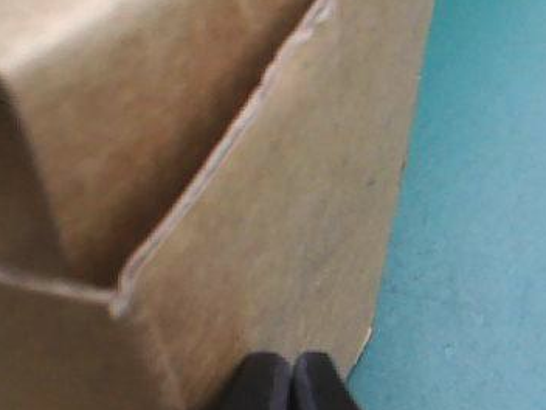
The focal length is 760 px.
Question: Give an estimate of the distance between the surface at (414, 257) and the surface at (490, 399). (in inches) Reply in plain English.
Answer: The direct distance between the surface at (414, 257) and the surface at (490, 399) works out to 2 inches.

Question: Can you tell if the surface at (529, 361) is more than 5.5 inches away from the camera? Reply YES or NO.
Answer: YES.

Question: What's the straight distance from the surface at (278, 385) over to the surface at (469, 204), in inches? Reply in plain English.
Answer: The estimated distance from the surface at (469, 204) to the surface at (278, 385) is 8 inches.

